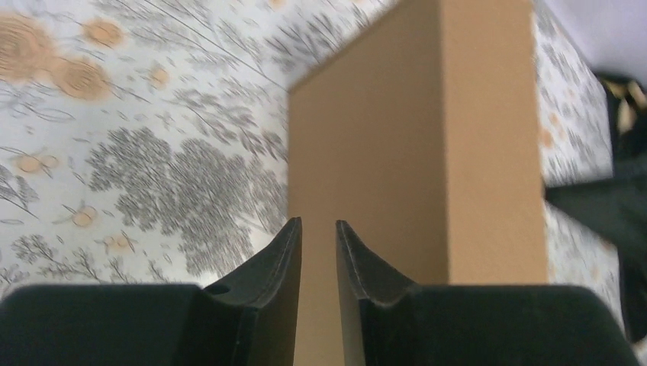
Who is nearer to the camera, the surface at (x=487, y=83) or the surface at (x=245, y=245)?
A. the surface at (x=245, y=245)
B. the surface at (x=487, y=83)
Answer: B. the surface at (x=487, y=83)
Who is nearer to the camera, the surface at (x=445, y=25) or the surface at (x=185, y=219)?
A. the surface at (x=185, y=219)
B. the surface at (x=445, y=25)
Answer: B. the surface at (x=445, y=25)
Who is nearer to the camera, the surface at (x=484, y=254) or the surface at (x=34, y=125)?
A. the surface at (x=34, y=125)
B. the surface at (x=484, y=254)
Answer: B. the surface at (x=484, y=254)
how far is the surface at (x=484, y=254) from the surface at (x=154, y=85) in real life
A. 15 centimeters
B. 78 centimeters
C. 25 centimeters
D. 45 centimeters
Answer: C. 25 centimeters
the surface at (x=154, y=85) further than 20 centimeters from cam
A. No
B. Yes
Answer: B. Yes
